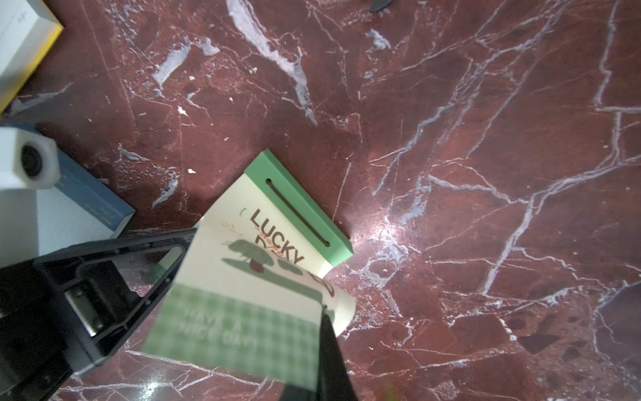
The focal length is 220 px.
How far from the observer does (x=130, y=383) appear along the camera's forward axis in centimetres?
25.4

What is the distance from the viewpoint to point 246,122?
0.516ft

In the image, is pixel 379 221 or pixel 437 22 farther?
pixel 379 221

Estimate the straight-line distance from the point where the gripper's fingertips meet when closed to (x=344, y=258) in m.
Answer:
0.079

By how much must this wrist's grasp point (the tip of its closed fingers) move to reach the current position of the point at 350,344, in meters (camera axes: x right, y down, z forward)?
(0.033, 0.080, 0.119)

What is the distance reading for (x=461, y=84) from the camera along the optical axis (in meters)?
0.141

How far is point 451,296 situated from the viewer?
19.1cm

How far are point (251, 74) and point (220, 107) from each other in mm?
30

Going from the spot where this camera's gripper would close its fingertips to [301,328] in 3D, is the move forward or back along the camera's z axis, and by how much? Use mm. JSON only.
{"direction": "back", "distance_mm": 20}

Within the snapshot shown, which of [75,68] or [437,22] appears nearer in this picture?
[437,22]

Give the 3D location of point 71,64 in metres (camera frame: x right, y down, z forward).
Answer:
(-0.166, -0.083, 0.153)

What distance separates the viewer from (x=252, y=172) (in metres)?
0.158

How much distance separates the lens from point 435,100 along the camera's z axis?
14.5cm

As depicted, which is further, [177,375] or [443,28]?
[177,375]

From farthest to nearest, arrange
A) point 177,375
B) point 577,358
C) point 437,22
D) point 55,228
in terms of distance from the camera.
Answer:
point 177,375
point 577,358
point 55,228
point 437,22

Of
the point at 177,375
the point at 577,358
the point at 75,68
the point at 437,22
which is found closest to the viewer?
the point at 437,22

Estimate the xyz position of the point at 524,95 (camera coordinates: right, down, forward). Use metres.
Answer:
(0.131, -0.059, 0.141)

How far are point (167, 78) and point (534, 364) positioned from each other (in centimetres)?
37.7

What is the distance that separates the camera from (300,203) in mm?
161

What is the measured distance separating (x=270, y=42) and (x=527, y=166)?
0.617 feet

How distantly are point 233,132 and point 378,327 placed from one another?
19.7 cm

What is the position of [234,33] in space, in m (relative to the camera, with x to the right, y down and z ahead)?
(-0.050, -0.095, 0.141)

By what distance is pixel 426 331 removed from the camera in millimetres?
204

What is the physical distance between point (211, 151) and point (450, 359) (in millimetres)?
272

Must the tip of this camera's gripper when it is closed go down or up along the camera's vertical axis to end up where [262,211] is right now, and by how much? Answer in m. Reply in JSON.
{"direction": "up", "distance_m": 0.041}

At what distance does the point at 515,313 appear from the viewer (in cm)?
19.2

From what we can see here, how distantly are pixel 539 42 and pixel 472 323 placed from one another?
0.657 ft
